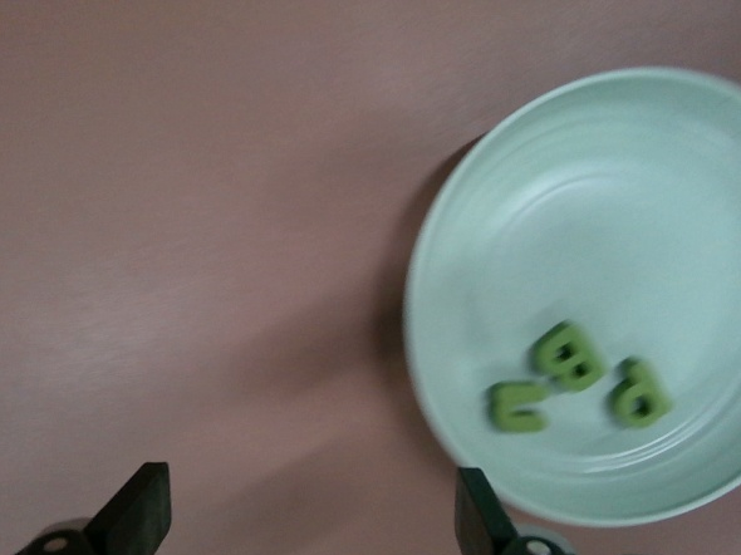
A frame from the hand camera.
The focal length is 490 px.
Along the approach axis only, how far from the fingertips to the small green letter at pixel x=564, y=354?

around 6.7 cm

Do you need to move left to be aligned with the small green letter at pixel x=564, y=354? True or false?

false

